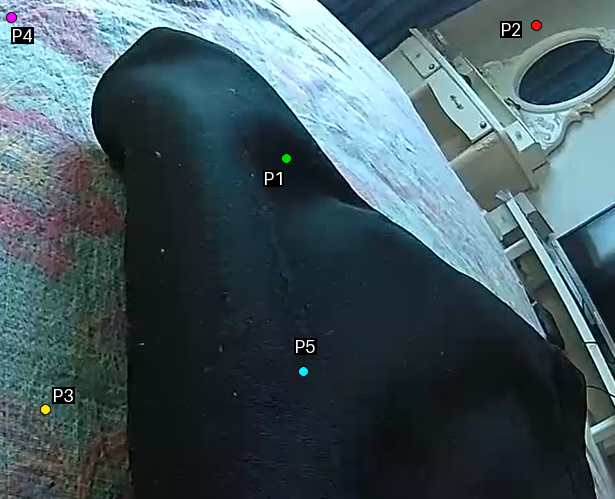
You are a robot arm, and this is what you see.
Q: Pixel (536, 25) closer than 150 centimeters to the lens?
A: No
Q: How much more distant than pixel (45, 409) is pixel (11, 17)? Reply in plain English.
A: Pixel (11, 17) is more remote from the camera than pixel (45, 409) by 9.6 centimeters.
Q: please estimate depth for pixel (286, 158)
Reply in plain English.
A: Pixel (286, 158) is at a depth of 20.6 centimeters.
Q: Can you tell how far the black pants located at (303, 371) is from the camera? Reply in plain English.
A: From the lens, the black pants located at (303, 371) is about 11.9 centimeters away.
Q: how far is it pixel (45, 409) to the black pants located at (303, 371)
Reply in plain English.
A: The direct distance between pixel (45, 409) and the black pants located at (303, 371) works out to 5.8 centimeters.
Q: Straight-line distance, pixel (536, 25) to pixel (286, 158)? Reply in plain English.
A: Measured point to point, pixel (536, 25) and pixel (286, 158) are 344.4 centimeters apart.
